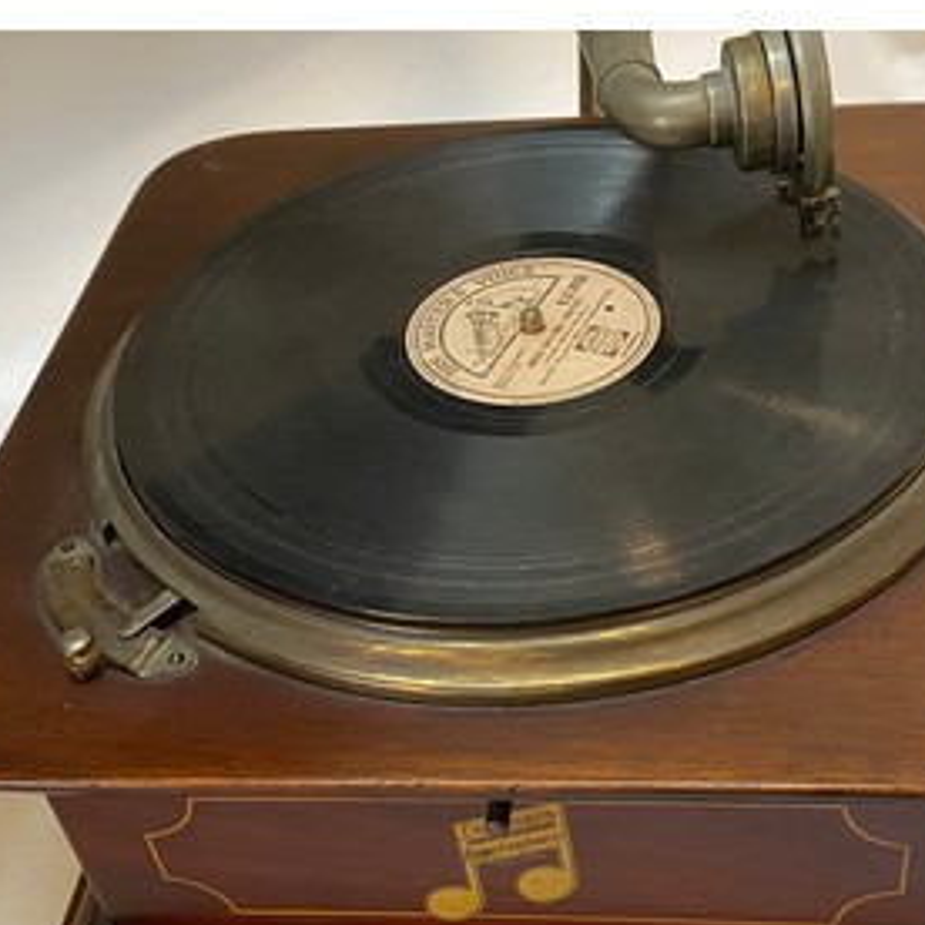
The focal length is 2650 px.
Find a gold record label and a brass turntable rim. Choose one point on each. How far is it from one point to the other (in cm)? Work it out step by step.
Gold record label: pixel (534, 330), depth: about 76.1 cm
Brass turntable rim: pixel (601, 638), depth: about 67.4 cm
Difference across the image: about 9.1 cm
Depth difference = 76.1 - 67.4 = 8.7 cm
Total distance = sqrt(difference across the image^2 + depth difference^2) = sqrt(9.1^2 + 8.7^2) = 12.6 cm
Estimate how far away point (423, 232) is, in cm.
81.1
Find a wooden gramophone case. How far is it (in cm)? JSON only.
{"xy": [591, 829], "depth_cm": 70.7}
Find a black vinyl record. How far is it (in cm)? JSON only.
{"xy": [450, 430], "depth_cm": 73.2}
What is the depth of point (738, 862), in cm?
71.4
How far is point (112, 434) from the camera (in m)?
0.751
